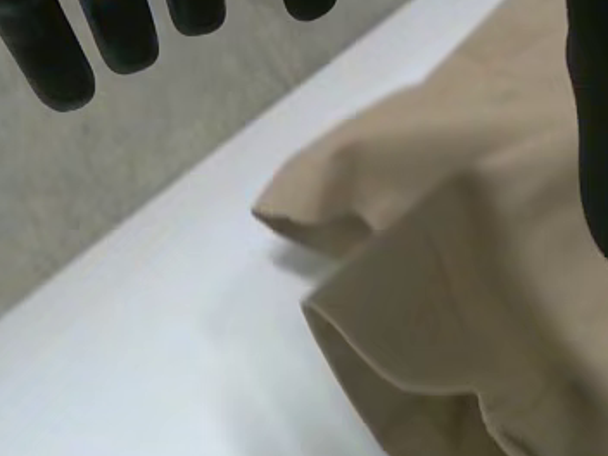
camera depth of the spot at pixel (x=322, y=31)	75.0 cm
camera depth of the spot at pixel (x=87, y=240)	71.9 cm
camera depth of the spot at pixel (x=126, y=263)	62.2 cm
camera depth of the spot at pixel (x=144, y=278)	56.8 cm
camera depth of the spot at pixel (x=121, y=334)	50.2 cm
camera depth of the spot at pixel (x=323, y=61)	75.9 cm
